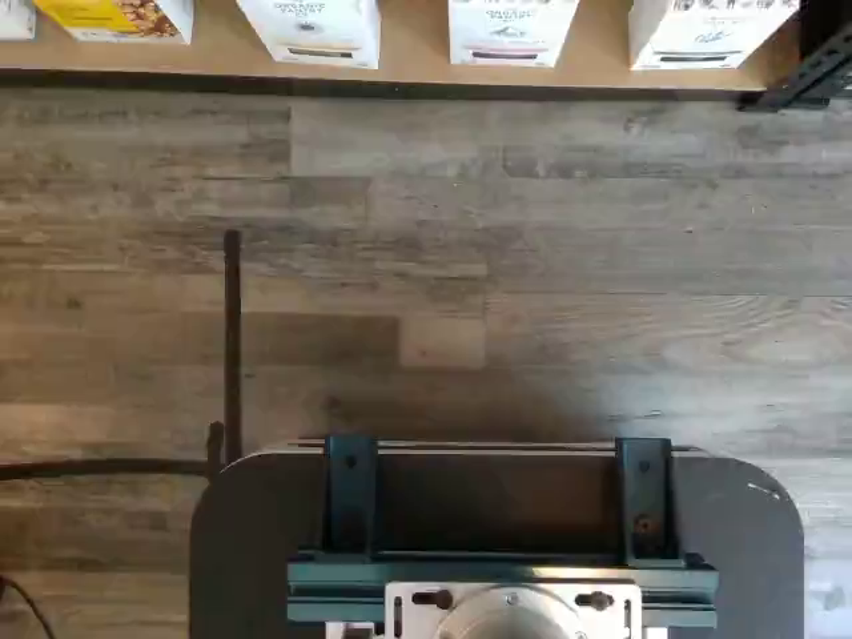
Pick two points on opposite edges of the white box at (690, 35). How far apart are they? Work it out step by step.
True size ≈ 14.5 cm
Endpoints: (630, 35), (770, 35)
Apparent size = 770 - 630 = 140 px
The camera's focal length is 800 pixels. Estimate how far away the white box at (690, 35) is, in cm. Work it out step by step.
Distance = focal length × true size / apparent size = 800 × 14.5 / 140 = 82.9 cm
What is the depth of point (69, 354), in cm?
100.4
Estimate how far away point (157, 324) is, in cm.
100.1
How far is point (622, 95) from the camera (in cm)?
96.2
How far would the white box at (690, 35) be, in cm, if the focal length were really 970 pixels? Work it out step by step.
Distance = focal length × true size / apparent size = 970 × 14.5 / 140 = 100.5 cm
